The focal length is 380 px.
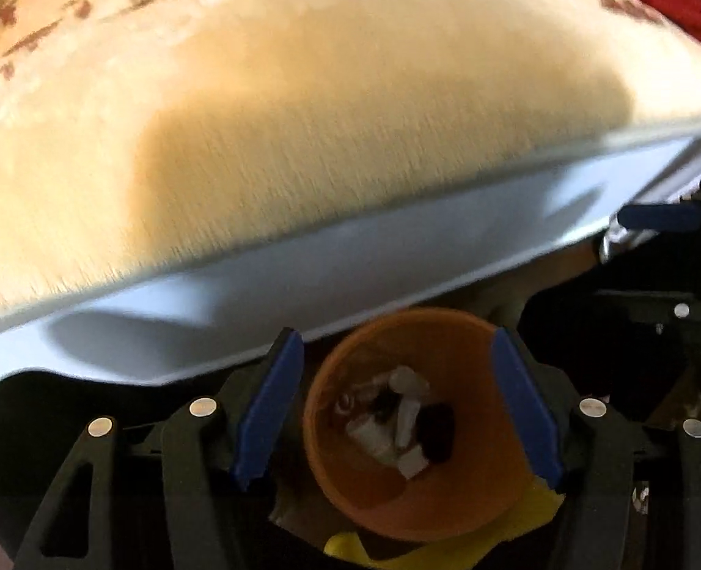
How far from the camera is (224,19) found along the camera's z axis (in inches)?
6.28

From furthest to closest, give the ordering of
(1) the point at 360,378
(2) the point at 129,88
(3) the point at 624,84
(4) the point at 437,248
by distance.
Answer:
1. (1) the point at 360,378
2. (4) the point at 437,248
3. (3) the point at 624,84
4. (2) the point at 129,88

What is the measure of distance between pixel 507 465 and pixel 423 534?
143 millimetres

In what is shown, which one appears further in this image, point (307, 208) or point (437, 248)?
point (437, 248)

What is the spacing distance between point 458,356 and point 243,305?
0.890ft

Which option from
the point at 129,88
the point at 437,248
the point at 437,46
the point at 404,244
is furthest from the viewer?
the point at 437,248

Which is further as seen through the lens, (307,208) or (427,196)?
(427,196)

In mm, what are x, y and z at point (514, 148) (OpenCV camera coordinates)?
(91, -75, 185)

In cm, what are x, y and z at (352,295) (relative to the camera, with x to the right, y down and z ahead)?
(0.3, 1.2, 43.7)

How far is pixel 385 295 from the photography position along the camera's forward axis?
48.8 cm

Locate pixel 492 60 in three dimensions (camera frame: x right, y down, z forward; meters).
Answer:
(0.071, -0.116, 0.160)

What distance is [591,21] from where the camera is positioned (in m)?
0.202

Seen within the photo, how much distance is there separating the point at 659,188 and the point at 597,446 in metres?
0.701

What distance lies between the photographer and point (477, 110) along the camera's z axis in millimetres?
164

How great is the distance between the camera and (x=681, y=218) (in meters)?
0.154

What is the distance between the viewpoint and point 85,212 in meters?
0.127

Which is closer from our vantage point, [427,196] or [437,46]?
[437,46]

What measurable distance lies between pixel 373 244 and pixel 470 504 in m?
0.311

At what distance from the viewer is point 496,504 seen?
1.052ft

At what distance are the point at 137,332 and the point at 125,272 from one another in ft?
0.614

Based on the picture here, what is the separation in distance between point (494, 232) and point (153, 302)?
0.367 meters

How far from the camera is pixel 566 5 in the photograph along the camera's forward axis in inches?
8.51

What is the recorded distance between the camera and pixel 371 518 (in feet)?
0.990
